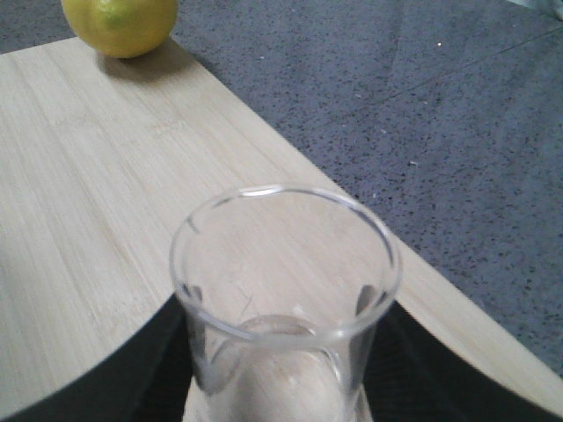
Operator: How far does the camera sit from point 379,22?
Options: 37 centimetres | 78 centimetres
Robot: 37 centimetres
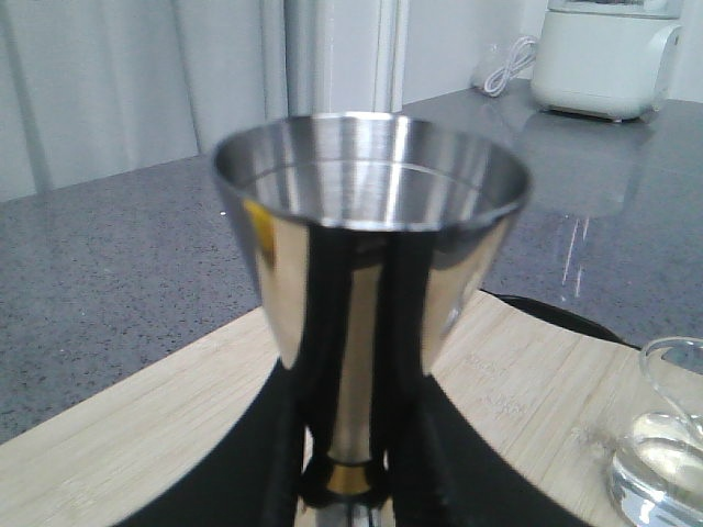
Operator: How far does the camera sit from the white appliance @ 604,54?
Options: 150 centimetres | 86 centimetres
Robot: 86 centimetres
